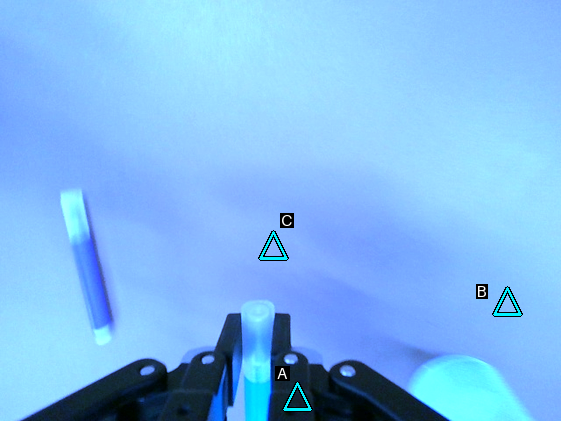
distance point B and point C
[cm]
roughly 20.6cm
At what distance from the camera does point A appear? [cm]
roughly 9.3cm
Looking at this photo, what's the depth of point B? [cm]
roughly 28.6cm
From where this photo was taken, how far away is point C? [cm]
roughly 28.2cm
